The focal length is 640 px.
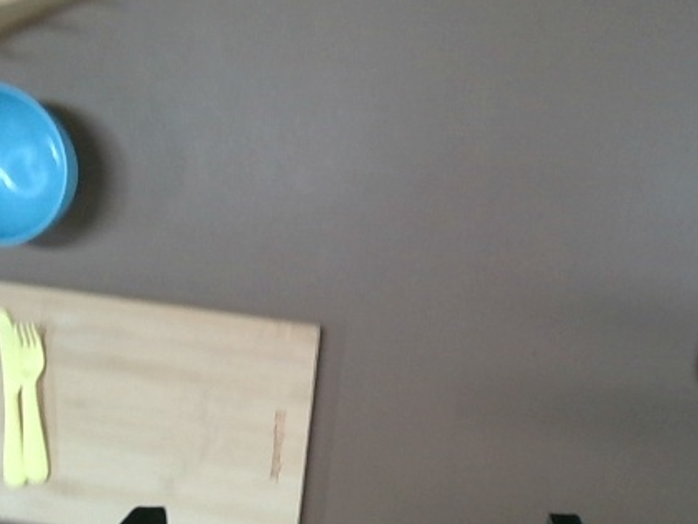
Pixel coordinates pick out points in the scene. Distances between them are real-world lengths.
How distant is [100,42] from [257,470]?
422mm

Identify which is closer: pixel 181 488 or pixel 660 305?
pixel 660 305

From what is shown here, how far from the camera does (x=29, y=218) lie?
61.0 centimetres

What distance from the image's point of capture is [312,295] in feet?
1.985

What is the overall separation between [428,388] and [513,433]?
0.091 m

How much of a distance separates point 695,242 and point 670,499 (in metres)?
0.244

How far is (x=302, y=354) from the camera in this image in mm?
598

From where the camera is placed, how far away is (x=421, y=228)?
1.929 feet

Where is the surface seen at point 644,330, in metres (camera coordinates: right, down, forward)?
(0.271, 0.063, 0.568)

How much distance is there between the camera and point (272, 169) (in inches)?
23.70

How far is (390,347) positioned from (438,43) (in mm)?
276

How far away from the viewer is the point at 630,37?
1.815 feet

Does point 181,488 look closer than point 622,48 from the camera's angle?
No

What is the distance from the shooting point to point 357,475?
2.005 ft

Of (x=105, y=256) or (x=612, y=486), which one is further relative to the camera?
(x=105, y=256)

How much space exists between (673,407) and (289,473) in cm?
36.8

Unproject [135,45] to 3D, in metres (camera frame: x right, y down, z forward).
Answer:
(-0.193, -0.195, 0.610)

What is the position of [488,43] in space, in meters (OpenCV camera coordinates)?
(0.123, -0.191, 0.569)

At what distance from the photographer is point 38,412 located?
0.633 metres

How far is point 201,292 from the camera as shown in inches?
24.34

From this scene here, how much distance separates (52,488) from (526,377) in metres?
0.477
